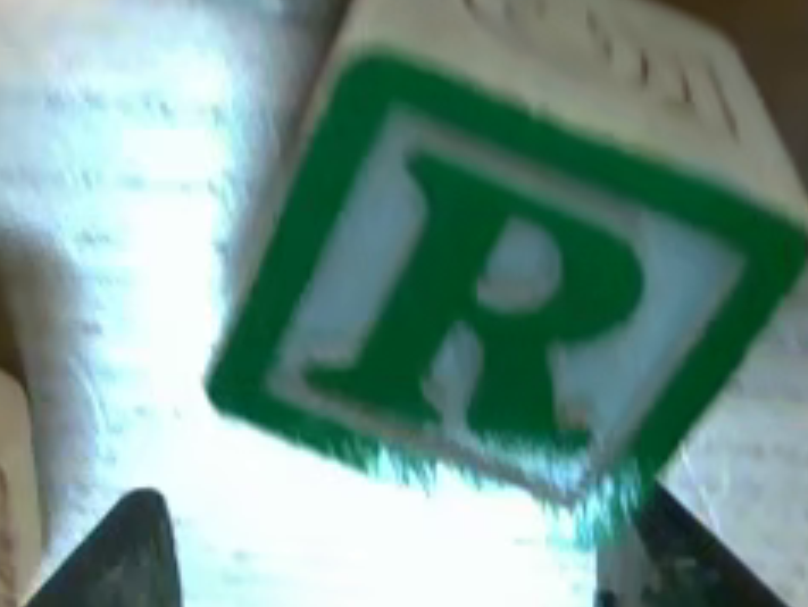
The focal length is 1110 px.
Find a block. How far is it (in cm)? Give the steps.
Position in the image: (540, 250)
Opposite edges: (302, 151), (756, 337)
Span in pixels = √((756 − 302)² + (337 − 151)²) = 491 px
True span ≈ 3.0 cm
Distance from the camera = focal length × true span ÷ span in pixels = 1110 × 3.0 ÷ 491 = 6.8 cm
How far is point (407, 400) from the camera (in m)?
0.072
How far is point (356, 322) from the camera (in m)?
0.070
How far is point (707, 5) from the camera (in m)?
0.088
